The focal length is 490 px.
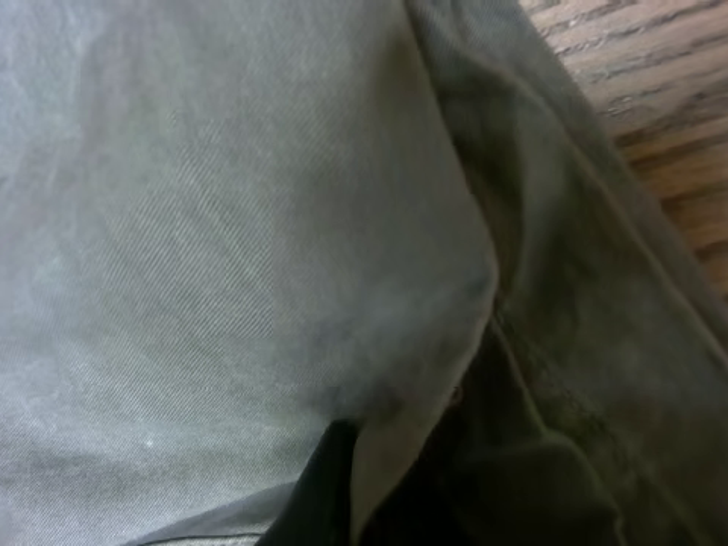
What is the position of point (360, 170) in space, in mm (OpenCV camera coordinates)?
(-1, -18, 86)

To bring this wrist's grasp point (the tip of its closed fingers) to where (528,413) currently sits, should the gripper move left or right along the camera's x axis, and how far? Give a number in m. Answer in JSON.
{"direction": "right", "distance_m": 0.028}

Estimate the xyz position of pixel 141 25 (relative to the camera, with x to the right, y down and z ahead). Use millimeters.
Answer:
(-43, -49, 95)

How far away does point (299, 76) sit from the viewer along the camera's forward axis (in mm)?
87

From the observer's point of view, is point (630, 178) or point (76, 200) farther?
point (76, 200)

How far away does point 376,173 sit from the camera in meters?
0.086

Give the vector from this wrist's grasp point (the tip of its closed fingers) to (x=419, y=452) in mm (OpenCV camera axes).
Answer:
(10, -2, -7)

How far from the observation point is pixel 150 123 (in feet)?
0.320

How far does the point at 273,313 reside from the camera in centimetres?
9.3

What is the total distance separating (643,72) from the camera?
0.245 ft

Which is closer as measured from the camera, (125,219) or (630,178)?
(630,178)

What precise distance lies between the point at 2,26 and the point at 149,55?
3.9 centimetres

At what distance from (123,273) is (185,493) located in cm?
5.0

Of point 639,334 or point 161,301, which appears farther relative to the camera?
point 161,301

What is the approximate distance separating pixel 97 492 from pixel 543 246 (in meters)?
0.113

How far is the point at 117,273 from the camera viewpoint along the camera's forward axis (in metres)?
0.103

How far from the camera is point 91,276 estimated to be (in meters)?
0.105

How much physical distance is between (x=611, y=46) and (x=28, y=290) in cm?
12.7

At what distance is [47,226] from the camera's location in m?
0.109

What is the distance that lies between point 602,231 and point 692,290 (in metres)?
0.017

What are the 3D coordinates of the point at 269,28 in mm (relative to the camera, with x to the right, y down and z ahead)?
(-17, -44, 87)

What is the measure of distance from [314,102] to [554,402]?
0.218ft

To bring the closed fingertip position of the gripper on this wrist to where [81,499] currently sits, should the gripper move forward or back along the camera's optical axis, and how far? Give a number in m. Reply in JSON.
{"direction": "forward", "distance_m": 0.023}

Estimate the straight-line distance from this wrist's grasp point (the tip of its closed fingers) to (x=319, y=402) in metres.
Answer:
0.013

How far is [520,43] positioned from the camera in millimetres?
79
